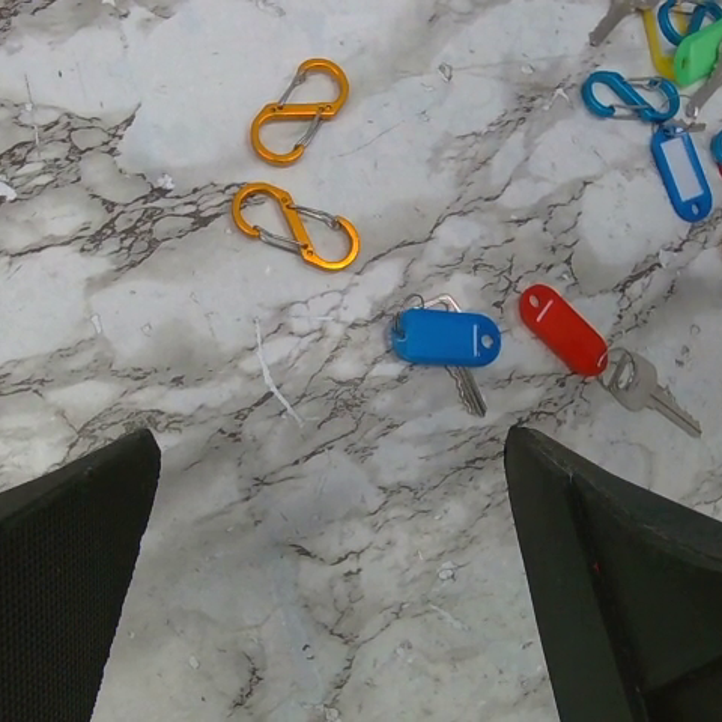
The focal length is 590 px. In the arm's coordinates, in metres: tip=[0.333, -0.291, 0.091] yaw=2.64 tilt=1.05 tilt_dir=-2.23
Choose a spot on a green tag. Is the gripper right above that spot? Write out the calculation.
Green tag: at (697, 53)
Where the gripper would land: (288, 449)
Gap right in the picture ≈ 0.194 m
Gap up in the picture ≈ 0.190 m
Picture right, in the arm's axes = (cos(yaw), sin(yaw)) = (cos(2.64), sin(2.64)) = (-0.877, 0.481)
Picture up, in the arm's axes = (-sin(yaw), cos(yaw)) = (-0.481, -0.877)
Move = gap right × picture right + gap up × picture up = 0.194 × (-0.877, 0.481) + 0.190 × (-0.481, -0.877) = (-0.262, -0.073) m
Target = tip + move = (0.333, -0.291) + (-0.262, -0.073) = (0.071, -0.364) m
Length of the move = √((-0.262)² + (-0.073)²) = 0.272 m
Lined up (within 0.02 m)? 0.272 ≥ 0.02, so no
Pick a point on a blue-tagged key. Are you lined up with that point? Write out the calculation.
Blue-tagged key: at (430, 337)
Where the gripper would land: (288, 449)
Gap right in the picture ≈ 0.055 m
Gap up in the picture ≈ 0.044 m
Picture right, in the arm's axes = (cos(yaw), sin(yaw)) = (cos(2.64), sin(2.64)) = (-0.877, 0.481)
Picture up, in the arm's axes = (-sin(yaw), cos(yaw)) = (-0.481, -0.877)
Move = gap right × picture right + gap up × picture up = 0.055 × (-0.877, 0.481) + 0.044 × (-0.481, -0.877) = (-0.069, -0.012) m
Target = tip + move = (0.333, -0.291) + (-0.069, -0.012) = (0.264, -0.303) m
Length of the move = √((-0.069)² + (-0.012)²) = 0.070 m
Lined up (within 0.02 m)? 0.070 ≥ 0.02, so no
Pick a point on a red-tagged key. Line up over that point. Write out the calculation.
Red-tagged key: at (546, 315)
Where the gripper would land: (288, 449)
Gap right in the picture ≈ 0.109 m
Gap up in the picture ≈ 0.057 m
Picture right, in the arm's axes = (cos(yaw), sin(yaw)) = (cos(2.64), sin(2.64)) = (-0.877, 0.481)
Picture up, in the arm's axes = (-sin(yaw), cos(yaw)) = (-0.481, -0.877)
Move = gap right × picture right + gap up × picture up = 0.109 × (-0.877, 0.481) + 0.057 × (-0.481, -0.877) = (-0.123, 0.002) m
Target = tip + move = (0.333, -0.291) + (-0.123, 0.002) = (0.210, -0.289) m
Length of the move = √((-0.123)² + 0.002²) = 0.123 m
Lined up to begin with (within 0.02 m)? 0.123 ≥ 0.02, so no
